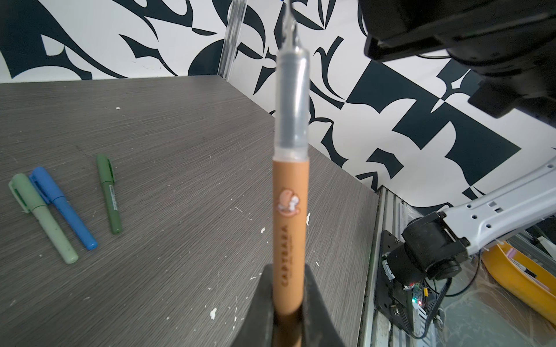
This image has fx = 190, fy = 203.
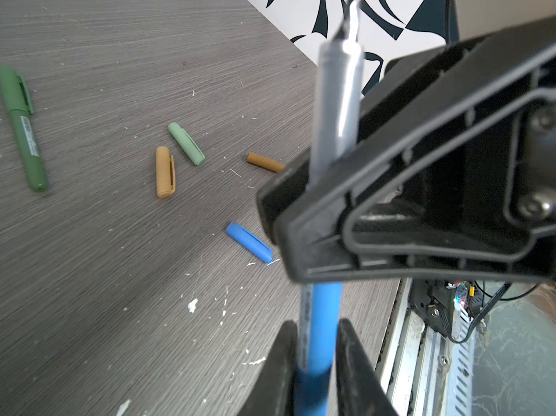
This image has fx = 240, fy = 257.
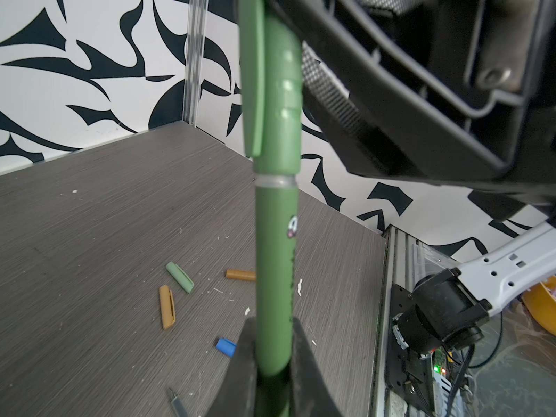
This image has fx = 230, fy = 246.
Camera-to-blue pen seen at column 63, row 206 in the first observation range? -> ~0.241 m.
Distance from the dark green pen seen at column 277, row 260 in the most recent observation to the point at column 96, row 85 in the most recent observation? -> ~0.666 m.
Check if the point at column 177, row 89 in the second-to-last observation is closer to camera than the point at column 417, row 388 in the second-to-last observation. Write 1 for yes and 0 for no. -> 0
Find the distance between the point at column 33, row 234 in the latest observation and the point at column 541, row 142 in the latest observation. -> ~0.536 m.
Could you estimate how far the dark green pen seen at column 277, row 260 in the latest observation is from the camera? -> ~0.062 m.
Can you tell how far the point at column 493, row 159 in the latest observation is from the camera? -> ~0.064 m.
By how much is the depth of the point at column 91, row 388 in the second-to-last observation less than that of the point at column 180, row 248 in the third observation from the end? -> 0.078 m.
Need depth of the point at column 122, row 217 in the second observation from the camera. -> ~0.256 m.
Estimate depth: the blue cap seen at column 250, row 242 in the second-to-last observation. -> ~0.275 m.
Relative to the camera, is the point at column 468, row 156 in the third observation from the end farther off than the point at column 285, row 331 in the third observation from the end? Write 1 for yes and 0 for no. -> 1
